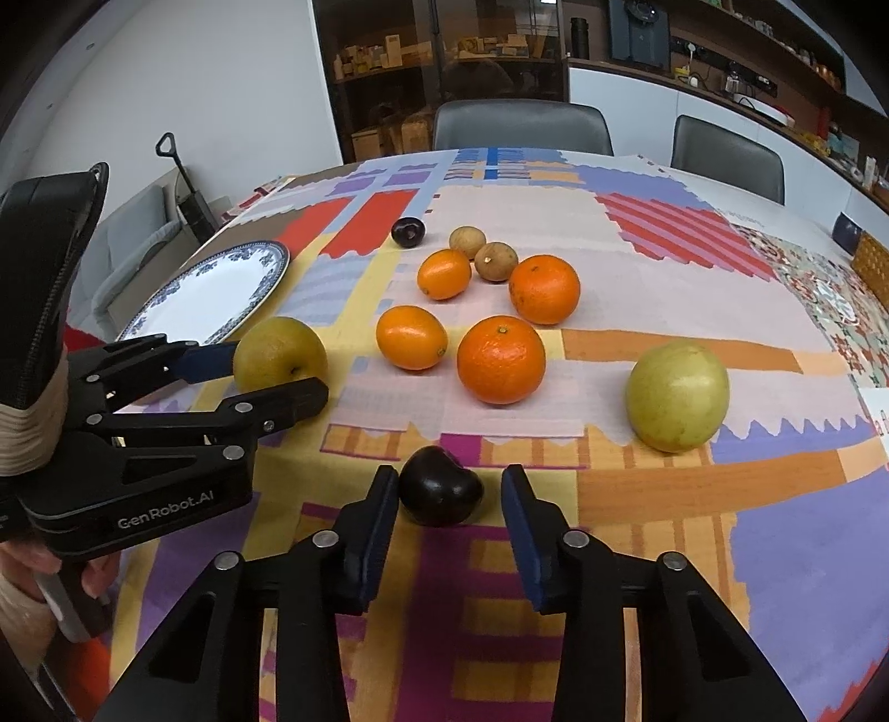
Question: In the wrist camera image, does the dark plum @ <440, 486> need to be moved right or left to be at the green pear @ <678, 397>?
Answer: right

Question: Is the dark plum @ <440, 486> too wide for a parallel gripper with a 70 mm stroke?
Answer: no

